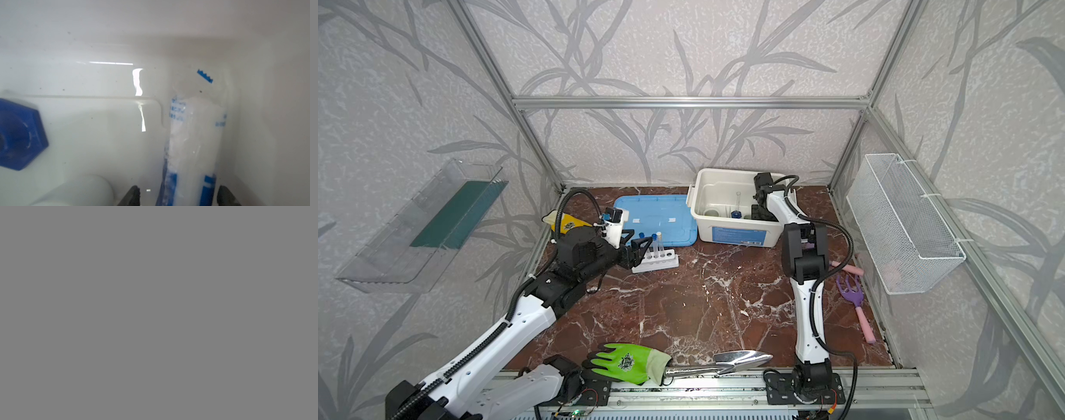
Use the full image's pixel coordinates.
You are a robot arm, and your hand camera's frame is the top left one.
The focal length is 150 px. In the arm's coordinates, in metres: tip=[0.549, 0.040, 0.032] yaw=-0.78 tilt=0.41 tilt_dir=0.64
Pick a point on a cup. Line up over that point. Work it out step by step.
Cup: at (65, 202)
Going straight down, the gripper lands at: (174, 178)
Offset right in the picture ≈ -0.054 m
Offset up in the picture ≈ 0.009 m (as if seen from straight overhead; perspective puts the point's pixel below the landing spot)
Picture right, in the arm's axes = (cos(yaw), sin(yaw)) = (cos(-0.78), sin(-0.78)) = (0.711, -0.703)
Picture up, in the arm's axes = (-sin(yaw), cos(yaw)) = (0.703, 0.711)
Move = offset right × picture right + offset up × picture up = -0.054 × (0.711, -0.703) + 0.009 × (0.703, 0.711) = (-0.032, 0.044) m
Target = tip + move = (0.549, 0.040) + (-0.032, 0.044) = (0.517, 0.084) m
Length of the move = √((-0.032)² + 0.044²) = 0.054 m
Lined up before moving (within 0.02 m)? 0.054 ≥ 0.02, so no
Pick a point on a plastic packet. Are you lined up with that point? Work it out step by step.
Plastic packet: at (190, 140)
Going straight down, the gripper lands at: (174, 178)
Offset right in the picture ≈ 0.007 m
Offset up in the picture ≈ 0.037 m
Picture right, in the arm's axes = (cos(yaw), sin(yaw)) = (cos(-0.78), sin(-0.78)) = (0.711, -0.703)
Picture up, in the arm's axes = (-sin(yaw), cos(yaw)) = (0.703, 0.711)
Move = offset right × picture right + offset up × picture up = 0.007 × (0.711, -0.703) + 0.037 × (0.703, 0.711) = (0.031, 0.021) m
Target = tip + move = (0.549, 0.040) + (0.031, 0.021) = (0.580, 0.061) m
Length of the move = √(0.031² + 0.021²) = 0.037 m
Lined up (within 0.02 m)? 0.037 ≥ 0.02, so no
